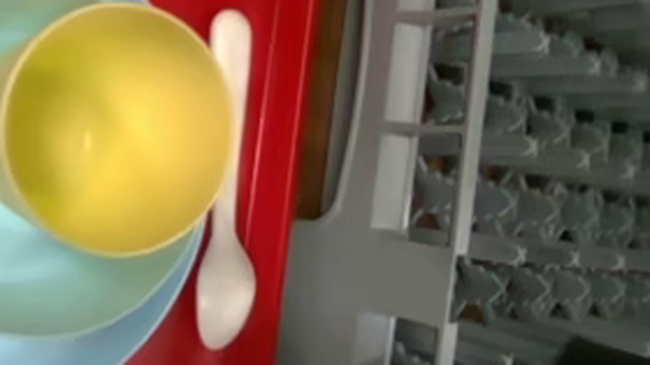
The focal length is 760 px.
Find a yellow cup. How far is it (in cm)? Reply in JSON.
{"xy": [94, 115], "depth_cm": 29.4}
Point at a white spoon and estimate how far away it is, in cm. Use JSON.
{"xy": [228, 273], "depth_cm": 35.3}
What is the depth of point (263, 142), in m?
0.369
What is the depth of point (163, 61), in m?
0.249
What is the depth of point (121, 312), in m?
0.273
